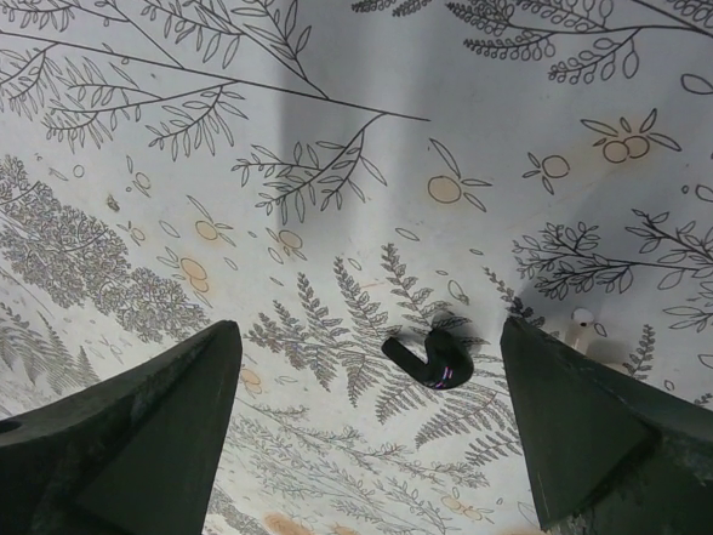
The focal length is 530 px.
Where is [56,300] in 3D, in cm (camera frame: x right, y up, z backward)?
(-14.9, -1.6, -26.3)

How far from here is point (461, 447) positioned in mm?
200

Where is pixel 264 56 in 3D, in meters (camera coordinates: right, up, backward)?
(-0.022, 0.052, -0.129)

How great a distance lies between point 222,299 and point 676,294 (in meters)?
0.151

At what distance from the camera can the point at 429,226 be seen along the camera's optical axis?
0.461 ft

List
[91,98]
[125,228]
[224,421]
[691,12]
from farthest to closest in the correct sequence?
[125,228] → [91,98] → [224,421] → [691,12]

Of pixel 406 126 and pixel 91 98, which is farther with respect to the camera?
pixel 91 98

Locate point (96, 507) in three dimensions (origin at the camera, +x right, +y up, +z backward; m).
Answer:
(-0.037, -0.034, -0.075)

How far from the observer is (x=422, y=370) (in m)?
0.162

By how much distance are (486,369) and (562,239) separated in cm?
5.7

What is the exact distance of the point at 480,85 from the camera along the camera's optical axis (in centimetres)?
11.1

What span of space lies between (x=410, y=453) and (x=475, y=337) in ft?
0.269

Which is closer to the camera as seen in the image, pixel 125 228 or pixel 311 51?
pixel 311 51

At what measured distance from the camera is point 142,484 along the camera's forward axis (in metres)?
0.089

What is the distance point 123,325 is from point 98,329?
0.023 metres

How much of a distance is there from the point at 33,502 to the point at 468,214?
0.346ft

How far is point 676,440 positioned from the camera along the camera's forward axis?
6.3 cm

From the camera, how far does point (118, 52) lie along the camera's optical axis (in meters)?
0.147

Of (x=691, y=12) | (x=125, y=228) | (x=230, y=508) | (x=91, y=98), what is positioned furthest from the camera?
(x=230, y=508)

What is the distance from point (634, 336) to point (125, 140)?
162mm

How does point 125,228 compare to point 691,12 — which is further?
point 125,228

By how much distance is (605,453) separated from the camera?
0.082 meters

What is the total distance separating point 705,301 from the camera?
121 millimetres
